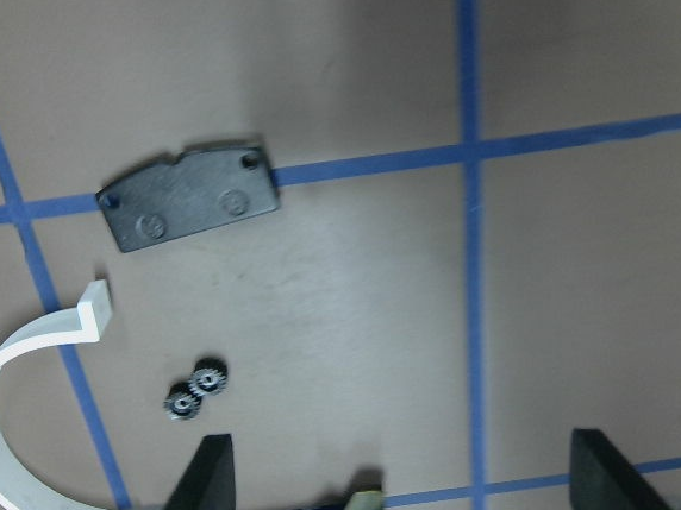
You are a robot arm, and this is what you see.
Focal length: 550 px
Point <599, 131> is at a depth of 0.288 m.
Point <641, 102> sits 0.282 m from the camera.
The scene depth at point <443, 216> is 0.305 m.
Ranking point <492, 491> and point <598, 301> by depth, the farther comes out as point <492, 491>.
